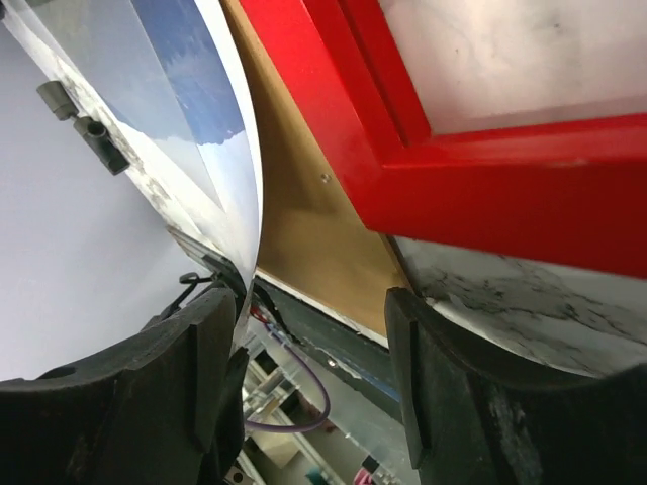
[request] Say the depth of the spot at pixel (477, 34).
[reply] The spot at pixel (477, 34) sits about 6.9 centimetres away.
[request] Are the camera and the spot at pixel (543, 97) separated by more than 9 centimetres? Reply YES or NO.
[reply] NO
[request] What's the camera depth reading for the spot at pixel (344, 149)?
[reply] Approximately 8.6 centimetres.
